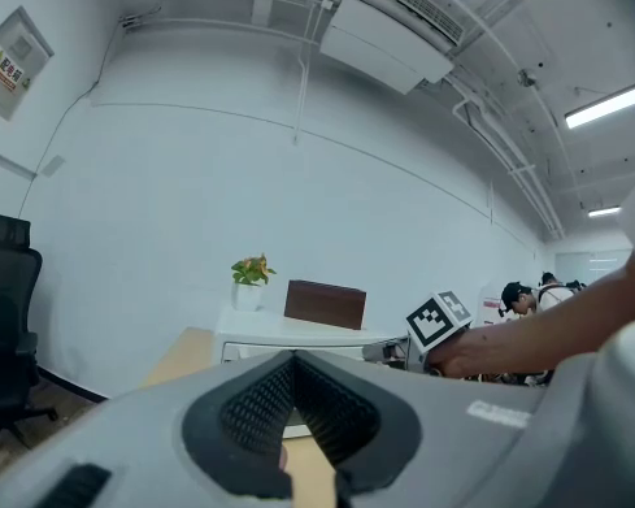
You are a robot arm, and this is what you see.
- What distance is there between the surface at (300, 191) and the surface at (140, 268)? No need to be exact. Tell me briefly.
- ~43 inches
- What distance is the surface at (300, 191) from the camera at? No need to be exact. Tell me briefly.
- Looks like 49 inches.
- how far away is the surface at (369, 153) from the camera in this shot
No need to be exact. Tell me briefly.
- The camera is 58 inches from the surface at (369, 153).
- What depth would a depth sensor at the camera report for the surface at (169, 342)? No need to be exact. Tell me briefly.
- It's about 35 inches away.
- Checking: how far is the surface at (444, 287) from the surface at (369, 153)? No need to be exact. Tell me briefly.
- It comes to 53 inches.
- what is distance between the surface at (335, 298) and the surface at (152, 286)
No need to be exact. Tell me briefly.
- Somewhere around 41 inches.
